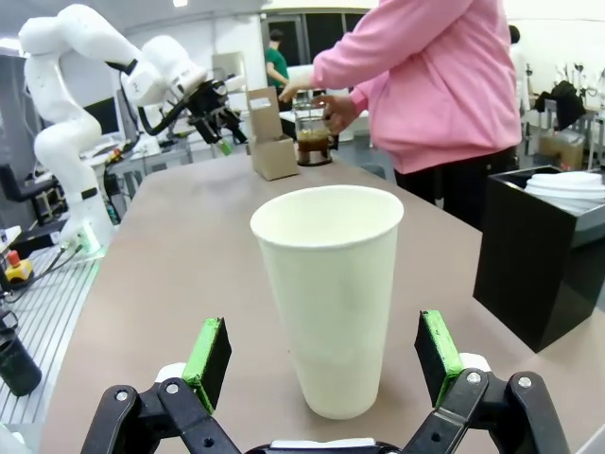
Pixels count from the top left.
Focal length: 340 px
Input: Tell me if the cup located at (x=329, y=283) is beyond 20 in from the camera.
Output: Nope.
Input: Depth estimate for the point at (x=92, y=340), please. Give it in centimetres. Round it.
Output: 35 cm.
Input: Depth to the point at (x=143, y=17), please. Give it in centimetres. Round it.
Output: 454 cm.
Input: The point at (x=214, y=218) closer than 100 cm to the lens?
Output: Yep.
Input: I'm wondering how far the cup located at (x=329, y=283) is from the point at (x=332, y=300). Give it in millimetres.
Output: 11 mm.
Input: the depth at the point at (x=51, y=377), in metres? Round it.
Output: 0.46 m.
